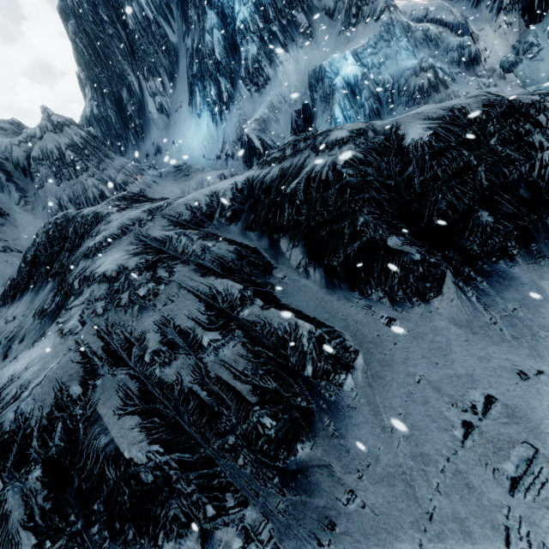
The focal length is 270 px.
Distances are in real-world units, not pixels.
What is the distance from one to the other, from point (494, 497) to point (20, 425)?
4.66m

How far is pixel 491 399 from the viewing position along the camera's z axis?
2.58 m

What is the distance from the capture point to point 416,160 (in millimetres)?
4145

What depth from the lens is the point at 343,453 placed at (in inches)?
102

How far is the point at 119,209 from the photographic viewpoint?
7.64 metres

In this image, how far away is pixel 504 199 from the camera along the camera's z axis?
12.5 feet

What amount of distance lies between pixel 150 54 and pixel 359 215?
29436 mm

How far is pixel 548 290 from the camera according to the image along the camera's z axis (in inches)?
123

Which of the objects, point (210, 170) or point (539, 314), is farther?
point (210, 170)

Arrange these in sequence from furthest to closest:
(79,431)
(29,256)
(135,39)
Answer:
(135,39)
(29,256)
(79,431)

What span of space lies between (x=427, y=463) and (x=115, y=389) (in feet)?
11.0

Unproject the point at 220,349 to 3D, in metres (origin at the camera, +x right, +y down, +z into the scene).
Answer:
(-0.65, 0.89, 3.27)

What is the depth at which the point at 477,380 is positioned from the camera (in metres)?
2.72

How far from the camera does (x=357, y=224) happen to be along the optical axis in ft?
13.6

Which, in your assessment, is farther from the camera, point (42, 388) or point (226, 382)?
point (42, 388)

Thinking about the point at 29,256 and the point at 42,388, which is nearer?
the point at 42,388

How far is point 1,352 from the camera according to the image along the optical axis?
6.23m

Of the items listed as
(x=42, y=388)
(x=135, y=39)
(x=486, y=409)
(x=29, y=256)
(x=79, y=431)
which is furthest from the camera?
(x=135, y=39)

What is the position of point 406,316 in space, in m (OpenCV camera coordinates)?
(1.66, 0.52, 3.46)

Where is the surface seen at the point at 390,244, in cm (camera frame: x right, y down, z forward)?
(166, -42, 391)

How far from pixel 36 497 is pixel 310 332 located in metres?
3.18

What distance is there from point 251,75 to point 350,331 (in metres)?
20.0

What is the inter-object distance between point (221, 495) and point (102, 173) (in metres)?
17.1
